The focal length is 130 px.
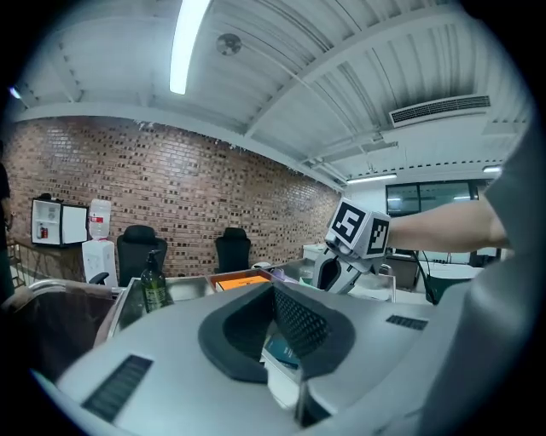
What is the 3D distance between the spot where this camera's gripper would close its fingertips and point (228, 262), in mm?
2213

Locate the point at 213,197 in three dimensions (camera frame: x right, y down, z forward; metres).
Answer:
(-1.163, -0.352, 2.238)

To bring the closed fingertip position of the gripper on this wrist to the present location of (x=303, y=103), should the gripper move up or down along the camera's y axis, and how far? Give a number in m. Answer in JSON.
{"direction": "up", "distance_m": 2.107}

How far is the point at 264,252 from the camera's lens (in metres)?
2.873

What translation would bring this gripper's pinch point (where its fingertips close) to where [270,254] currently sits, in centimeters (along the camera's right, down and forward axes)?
(-15.1, 83.6, 284.5)

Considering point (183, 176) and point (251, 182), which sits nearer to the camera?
point (183, 176)

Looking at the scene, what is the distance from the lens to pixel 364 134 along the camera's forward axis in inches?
84.92

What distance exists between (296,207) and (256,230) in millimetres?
1392

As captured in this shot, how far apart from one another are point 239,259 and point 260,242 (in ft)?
2.449

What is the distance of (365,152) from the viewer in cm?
259.0

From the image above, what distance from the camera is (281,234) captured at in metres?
3.195

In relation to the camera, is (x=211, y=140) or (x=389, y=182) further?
(x=389, y=182)

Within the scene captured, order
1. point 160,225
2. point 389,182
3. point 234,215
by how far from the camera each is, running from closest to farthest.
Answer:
point 160,225
point 234,215
point 389,182

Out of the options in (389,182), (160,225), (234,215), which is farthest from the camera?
(389,182)

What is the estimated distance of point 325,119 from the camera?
214.3 centimetres

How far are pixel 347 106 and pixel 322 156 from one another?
1440mm

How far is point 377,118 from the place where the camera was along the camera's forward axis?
175.0cm

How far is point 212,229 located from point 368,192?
5.543 meters

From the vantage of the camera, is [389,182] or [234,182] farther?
[389,182]

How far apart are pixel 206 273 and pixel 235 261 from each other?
64.5 cm

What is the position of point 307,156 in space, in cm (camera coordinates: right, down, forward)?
(91.9, -177.4, 348.3)

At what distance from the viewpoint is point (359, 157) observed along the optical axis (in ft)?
10.641

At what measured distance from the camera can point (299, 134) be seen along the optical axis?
270.7cm

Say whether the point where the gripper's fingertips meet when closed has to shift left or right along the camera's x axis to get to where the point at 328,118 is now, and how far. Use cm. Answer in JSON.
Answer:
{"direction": "right", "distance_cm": 105.4}

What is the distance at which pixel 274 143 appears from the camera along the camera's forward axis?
10.125ft

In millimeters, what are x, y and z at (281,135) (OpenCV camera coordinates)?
(141, -1952, 2778)

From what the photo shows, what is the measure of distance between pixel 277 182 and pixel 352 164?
2.684 m
